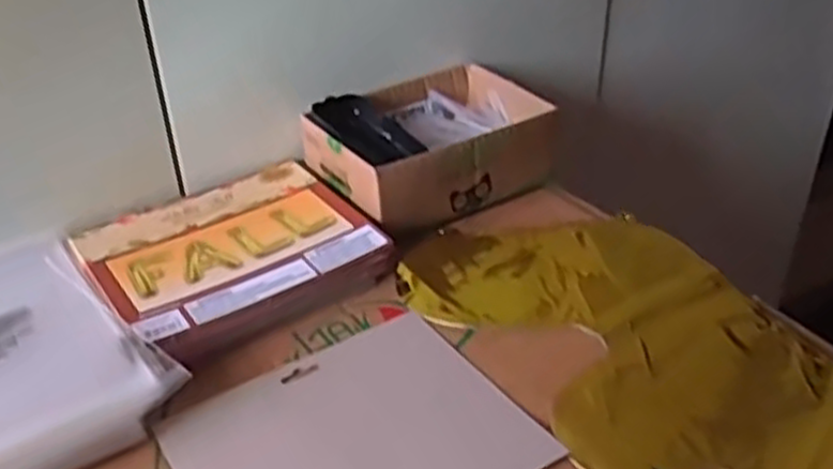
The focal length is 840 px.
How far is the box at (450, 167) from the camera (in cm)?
73.6
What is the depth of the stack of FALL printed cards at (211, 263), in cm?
64.1
